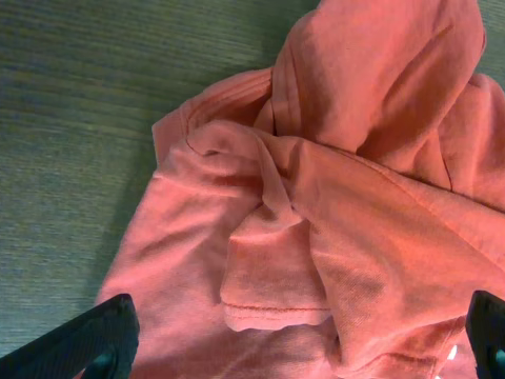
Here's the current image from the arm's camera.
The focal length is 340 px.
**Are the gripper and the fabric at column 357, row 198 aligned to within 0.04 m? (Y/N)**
Y

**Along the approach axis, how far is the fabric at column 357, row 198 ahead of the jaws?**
0.075 m

